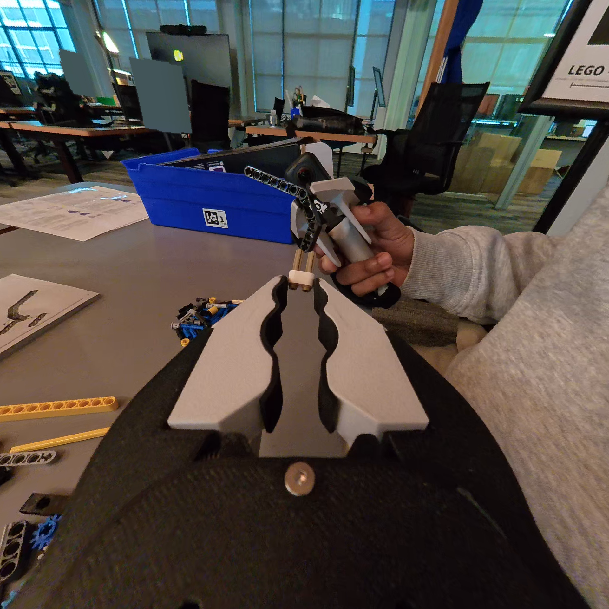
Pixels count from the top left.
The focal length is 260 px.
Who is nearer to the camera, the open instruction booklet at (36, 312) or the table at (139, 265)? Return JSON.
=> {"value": "open instruction booklet"}
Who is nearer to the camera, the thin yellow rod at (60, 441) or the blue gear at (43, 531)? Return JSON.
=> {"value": "blue gear"}
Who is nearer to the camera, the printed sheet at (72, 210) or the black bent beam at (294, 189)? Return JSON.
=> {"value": "black bent beam"}
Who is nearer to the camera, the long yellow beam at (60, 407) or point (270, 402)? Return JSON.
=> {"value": "point (270, 402)"}
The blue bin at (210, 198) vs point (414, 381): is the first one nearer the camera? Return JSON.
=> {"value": false}
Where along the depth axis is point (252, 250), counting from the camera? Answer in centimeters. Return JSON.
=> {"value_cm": 40.4}
